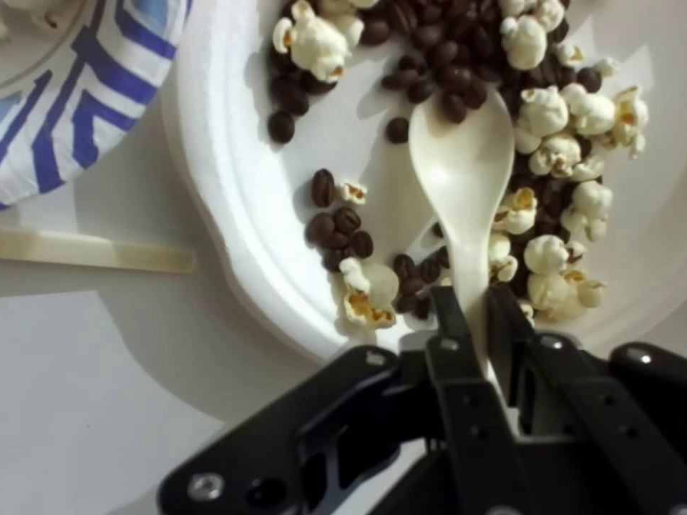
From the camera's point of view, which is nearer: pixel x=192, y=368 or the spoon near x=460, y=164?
spoon near x=460, y=164
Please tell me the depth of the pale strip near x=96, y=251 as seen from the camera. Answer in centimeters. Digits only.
17.5
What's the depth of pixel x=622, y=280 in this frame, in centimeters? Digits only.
21.3
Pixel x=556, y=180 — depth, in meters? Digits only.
0.197
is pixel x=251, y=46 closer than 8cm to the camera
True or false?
False
